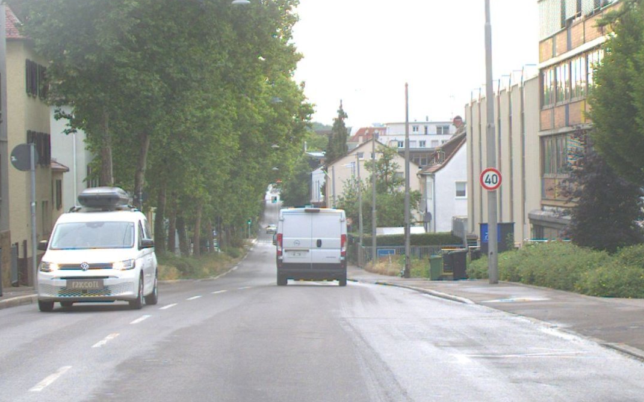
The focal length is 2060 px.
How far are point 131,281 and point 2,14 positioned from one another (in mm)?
37591

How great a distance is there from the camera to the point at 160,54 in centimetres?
6024

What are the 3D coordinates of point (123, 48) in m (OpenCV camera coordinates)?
(-5.74, -4.39, 59.90)

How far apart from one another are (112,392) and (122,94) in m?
43.0

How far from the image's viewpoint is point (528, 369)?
20.8 m

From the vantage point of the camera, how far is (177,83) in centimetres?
6248

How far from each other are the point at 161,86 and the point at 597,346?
3664 cm

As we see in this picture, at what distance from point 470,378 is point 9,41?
2210 inches

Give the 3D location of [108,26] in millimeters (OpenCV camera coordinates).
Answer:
(-6267, -5080, 60553)

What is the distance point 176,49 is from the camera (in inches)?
2387

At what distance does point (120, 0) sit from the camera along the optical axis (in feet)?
195

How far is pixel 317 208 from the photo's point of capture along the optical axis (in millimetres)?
58641

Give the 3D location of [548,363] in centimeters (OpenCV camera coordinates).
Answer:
(238, 170, 2166)

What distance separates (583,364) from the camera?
2158 centimetres

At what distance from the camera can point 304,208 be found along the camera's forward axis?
193ft

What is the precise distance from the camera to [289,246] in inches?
2300

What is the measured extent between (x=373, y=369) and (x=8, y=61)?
5470 centimetres
